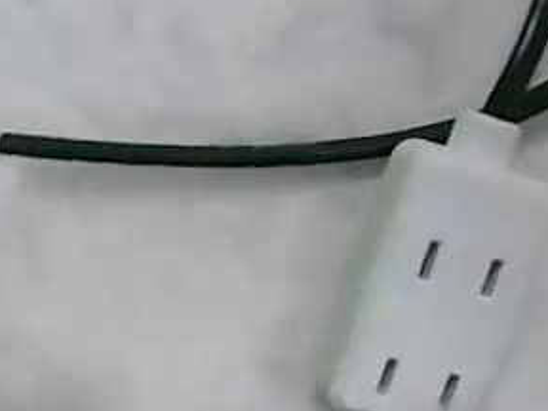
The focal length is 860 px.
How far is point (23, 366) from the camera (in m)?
0.19
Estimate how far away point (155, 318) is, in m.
0.18
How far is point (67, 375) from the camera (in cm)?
18.9
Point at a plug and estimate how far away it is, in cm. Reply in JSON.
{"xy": [457, 223], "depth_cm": 16.1}
